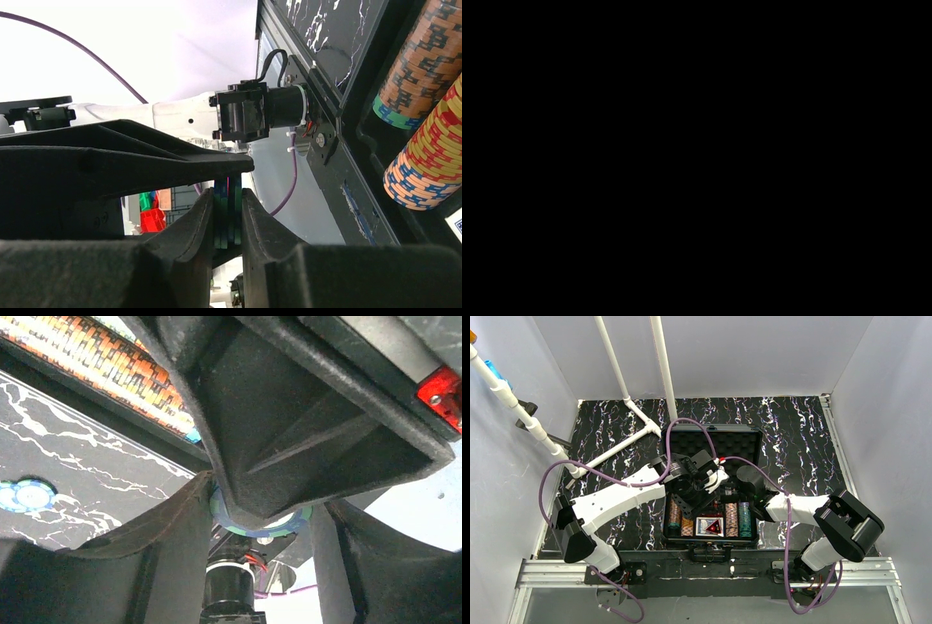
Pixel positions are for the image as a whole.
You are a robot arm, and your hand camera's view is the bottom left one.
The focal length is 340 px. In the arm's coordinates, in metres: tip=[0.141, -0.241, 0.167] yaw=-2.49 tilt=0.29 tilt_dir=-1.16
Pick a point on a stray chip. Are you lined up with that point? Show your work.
Stray chip: at (22, 495)
Going straight down, the gripper lands at: (248, 357)
Error right in the image ≈ -0.230 m
Error up in the image ≈ -0.135 m
Image right, in the arm's axes = (cos(yaw), sin(yaw)) = (cos(-2.49), sin(-2.49)) = (-0.795, -0.606)
Image up, in the arm's axes = (-sin(yaw), cos(yaw)) = (0.606, -0.795)
Move = error right × image right + error up × image up = -0.230 × (-0.795, -0.606) + (-0.135) × (0.606, -0.795) = (0.101, 0.247) m
Goal = tip + move = (0.141, -0.241) + (0.101, 0.247) = (0.242, 0.006) m
Length of the move = √(0.101² + 0.247²) = 0.267 m
Lined up (within 0.02 m)? 0.267 ≥ 0.02, so no
